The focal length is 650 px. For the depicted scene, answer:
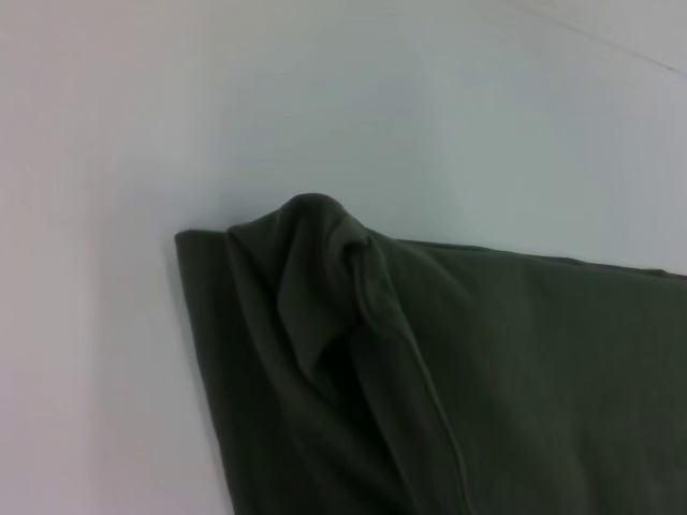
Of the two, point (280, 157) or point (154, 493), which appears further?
point (280, 157)

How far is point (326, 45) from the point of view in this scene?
30.1 cm

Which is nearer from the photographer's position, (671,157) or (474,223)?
(474,223)

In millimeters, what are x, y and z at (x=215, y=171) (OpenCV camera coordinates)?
(-44, -33, 240)

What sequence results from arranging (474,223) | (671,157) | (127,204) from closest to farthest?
1. (127,204)
2. (474,223)
3. (671,157)

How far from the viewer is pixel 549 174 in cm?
35.2

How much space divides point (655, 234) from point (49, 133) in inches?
12.78

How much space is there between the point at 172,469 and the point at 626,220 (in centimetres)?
29.1

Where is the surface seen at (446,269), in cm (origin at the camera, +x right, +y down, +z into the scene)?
(4.8, 0.4, 28.3)

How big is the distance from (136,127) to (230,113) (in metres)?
0.039

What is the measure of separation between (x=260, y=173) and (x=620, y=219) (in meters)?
0.223

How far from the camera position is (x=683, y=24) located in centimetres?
54.2

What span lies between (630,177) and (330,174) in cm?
21.8

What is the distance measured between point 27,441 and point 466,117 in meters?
0.249

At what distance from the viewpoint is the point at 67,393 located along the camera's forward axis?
0.185m

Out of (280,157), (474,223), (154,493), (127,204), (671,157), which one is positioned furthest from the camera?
(671,157)

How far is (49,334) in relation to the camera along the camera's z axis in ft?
0.619

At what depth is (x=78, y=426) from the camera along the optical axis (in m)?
0.183

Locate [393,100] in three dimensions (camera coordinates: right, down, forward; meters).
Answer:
(0.027, -0.076, 0.310)

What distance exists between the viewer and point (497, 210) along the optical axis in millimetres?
317

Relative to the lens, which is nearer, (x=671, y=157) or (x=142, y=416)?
(x=142, y=416)

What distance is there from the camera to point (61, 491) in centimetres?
17.4

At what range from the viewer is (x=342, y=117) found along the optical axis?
287 millimetres
